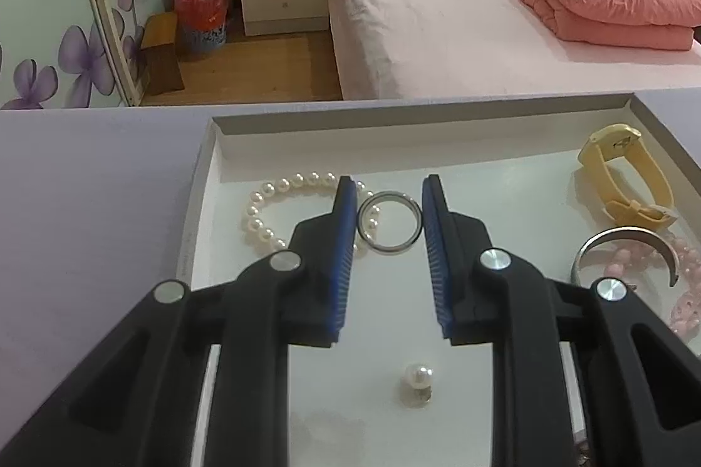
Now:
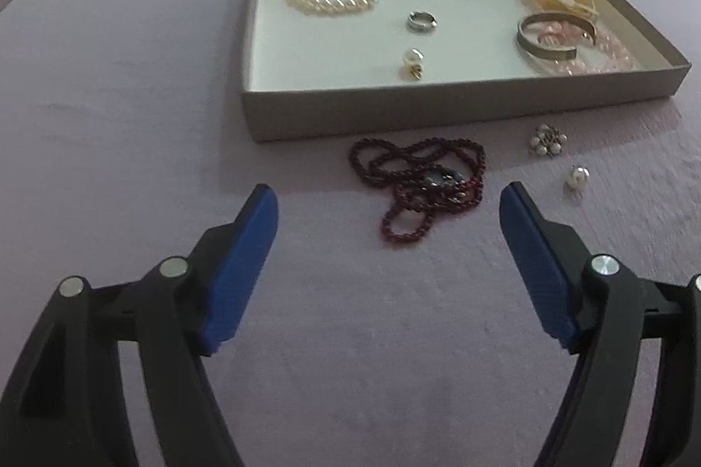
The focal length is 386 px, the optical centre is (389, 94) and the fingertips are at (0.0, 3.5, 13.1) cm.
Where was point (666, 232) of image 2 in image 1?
out of view
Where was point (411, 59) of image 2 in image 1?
[418, 380]
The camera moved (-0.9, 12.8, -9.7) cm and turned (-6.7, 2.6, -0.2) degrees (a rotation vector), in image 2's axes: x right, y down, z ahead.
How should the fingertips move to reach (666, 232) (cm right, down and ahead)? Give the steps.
In image 1: out of view, so can't triangulate
Depth ≈ 17.2 cm
Right of the camera ≈ 16.2 cm
Down from the camera ≈ 8.1 cm
From the fingertips = (right, down, depth) - fingertips = (16.2, 8.1, 17.2) - (0.0, 3.5, 13.1) = (16.2, 4.6, 4.1) cm
Between the fingers? no
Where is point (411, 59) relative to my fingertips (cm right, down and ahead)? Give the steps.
In image 1: (418, 380)
Lens distortion: too large to triangulate
Depth ≈ 24.7 cm
Right of the camera = (x - centre x) * depth / focal length = (411 - 389) * 24.7 / 386 = 1.4 cm
Down from the camera = (y - centre y) * depth / focal length = (59 - 94) * 24.7 / 386 = -2.2 cm
From the fingertips = (right, down, depth) - fingertips = (1.4, -2.2, 24.7) - (0.0, 3.5, 13.1) = (1.4, -5.7, 11.6) cm
Between the fingers? no
